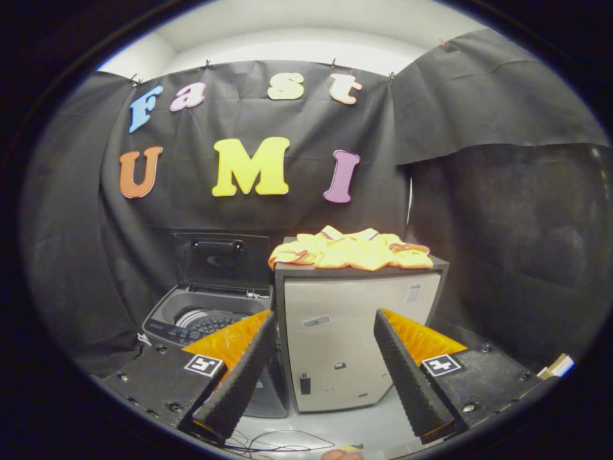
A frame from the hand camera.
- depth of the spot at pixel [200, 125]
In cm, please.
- 82.3 cm
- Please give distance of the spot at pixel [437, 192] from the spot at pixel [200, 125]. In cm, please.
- 121.5 cm
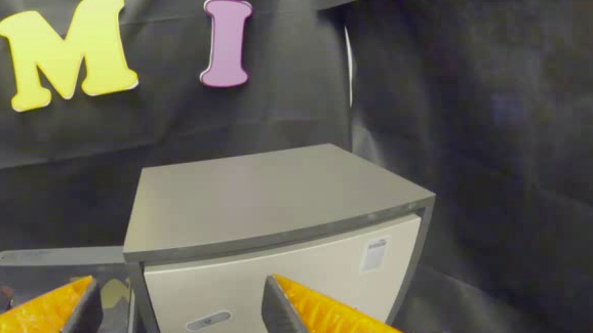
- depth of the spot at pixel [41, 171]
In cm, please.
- 42.6 cm
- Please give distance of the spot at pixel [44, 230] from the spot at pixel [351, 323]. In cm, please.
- 56.9 cm
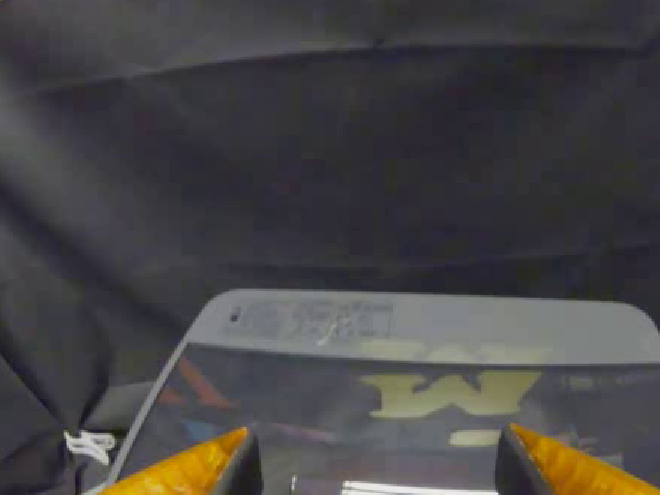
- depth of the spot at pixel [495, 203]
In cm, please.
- 31.4 cm
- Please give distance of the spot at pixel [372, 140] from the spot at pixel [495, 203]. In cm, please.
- 9.7 cm
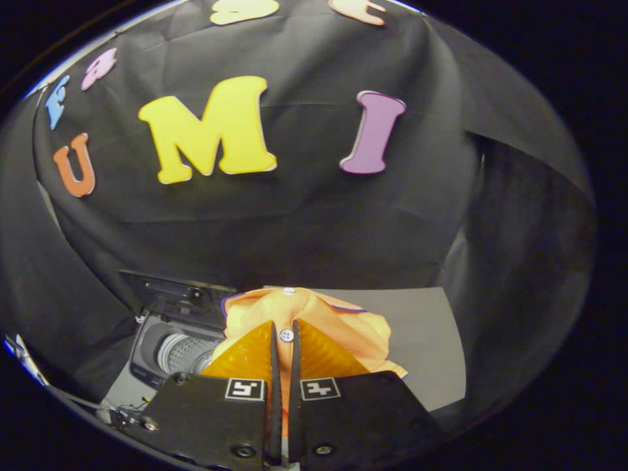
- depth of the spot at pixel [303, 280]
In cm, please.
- 78.7 cm
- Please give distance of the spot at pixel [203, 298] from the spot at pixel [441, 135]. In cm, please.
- 77.4 cm
